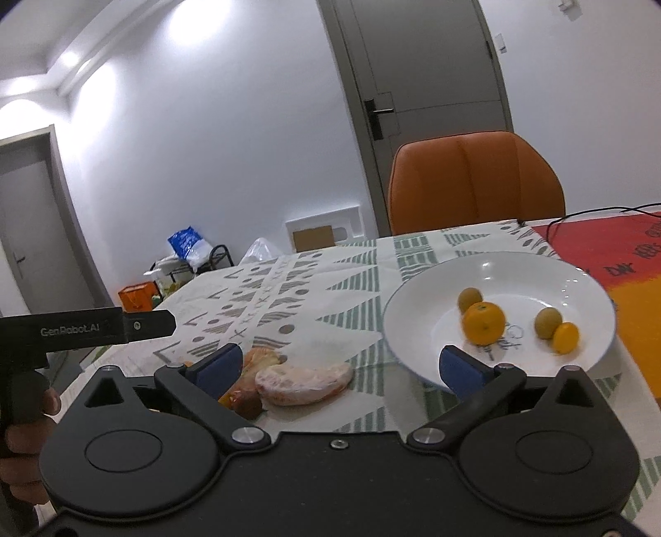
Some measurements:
How far into the scene is pixel x=414, y=363, counting from the camera? Report lengths in meters. Round it. about 0.22 meters
What's the distance from my viewpoint to pixel x=216, y=148? Report lengths in meters. Round it. about 1.73 meters
i need the depth for pixel x=181, y=86
Report lengths in meters. Round it. about 1.57 meters
How far does pixel x=181, y=86 sit from pixel x=216, y=148? Report lengths in meters. Round it. about 0.55 meters
How far is pixel x=507, y=51 from where the picture was taken? Report lengths in meters. Round it. about 1.08 meters
Say the depth of pixel x=101, y=399. Report lengths in meters. Round it. about 0.06 meters
Measure pixel x=507, y=51 to pixel x=414, y=363, straight line. Report lengths in meters. Round it. about 1.67 meters
